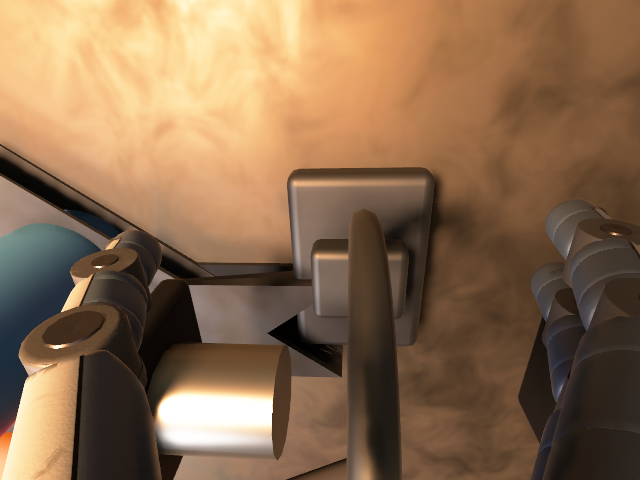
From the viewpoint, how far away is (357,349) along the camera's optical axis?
113mm

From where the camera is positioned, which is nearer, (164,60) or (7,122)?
(164,60)

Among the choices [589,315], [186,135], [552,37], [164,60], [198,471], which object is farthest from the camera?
[198,471]

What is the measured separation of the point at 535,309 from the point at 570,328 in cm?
30.0

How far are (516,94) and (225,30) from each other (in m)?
0.22

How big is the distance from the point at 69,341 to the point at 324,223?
236mm

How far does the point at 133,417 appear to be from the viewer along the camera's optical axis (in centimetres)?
6.3

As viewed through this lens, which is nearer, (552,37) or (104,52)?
(552,37)

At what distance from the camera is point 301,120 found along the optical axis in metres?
0.29

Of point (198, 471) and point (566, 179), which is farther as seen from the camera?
point (198, 471)

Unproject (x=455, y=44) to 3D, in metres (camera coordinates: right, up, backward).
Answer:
(0.097, 0.140, -0.258)

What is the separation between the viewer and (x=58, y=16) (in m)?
0.27

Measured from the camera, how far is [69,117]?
30.3 centimetres

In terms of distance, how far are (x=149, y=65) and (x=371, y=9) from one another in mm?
172

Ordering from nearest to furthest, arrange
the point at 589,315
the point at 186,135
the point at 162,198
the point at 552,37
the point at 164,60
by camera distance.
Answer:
the point at 589,315 < the point at 552,37 < the point at 164,60 < the point at 186,135 < the point at 162,198

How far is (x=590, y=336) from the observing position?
0.06 metres

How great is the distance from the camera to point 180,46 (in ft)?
0.89

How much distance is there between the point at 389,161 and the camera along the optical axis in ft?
0.98

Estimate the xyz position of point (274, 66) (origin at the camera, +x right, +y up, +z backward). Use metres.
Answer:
(-0.034, 0.132, -0.274)

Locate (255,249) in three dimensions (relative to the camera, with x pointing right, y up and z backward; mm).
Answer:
(-62, -9, -347)

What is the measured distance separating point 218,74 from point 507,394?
439 mm

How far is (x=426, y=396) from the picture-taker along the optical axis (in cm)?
41.9

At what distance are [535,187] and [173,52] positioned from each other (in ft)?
1.01
